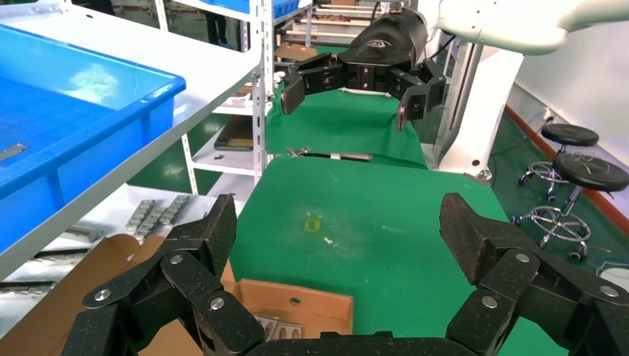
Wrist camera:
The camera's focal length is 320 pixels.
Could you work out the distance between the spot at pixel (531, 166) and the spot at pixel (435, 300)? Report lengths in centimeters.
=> About 233.2cm apart.
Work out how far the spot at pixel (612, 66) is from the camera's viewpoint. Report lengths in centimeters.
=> Approximately 228.0cm.
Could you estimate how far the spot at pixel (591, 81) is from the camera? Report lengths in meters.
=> Maybe 2.428m.
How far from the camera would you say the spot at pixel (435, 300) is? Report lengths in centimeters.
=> Somewhere near 54.2cm.
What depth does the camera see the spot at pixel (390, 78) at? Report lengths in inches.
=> 12.2in or so.
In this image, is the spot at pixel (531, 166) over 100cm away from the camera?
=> Yep
